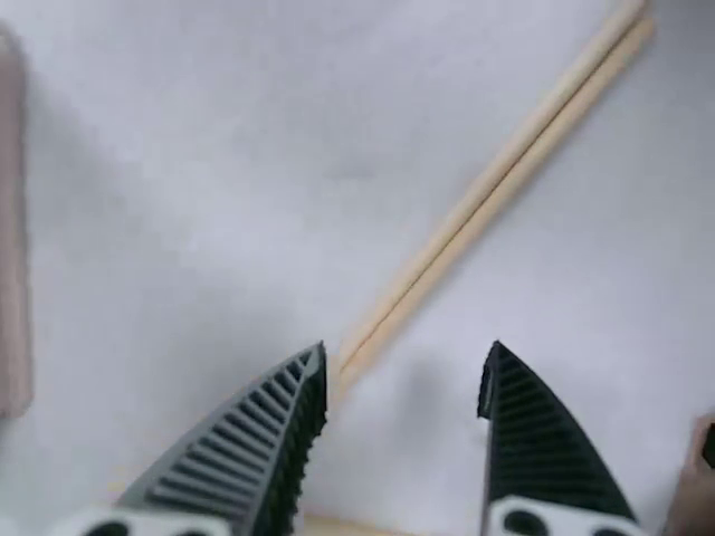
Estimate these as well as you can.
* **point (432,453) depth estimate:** 18.5 cm.
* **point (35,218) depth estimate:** 17.2 cm.
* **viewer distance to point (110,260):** 17.4 cm.
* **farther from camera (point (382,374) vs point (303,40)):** Point (382,374).
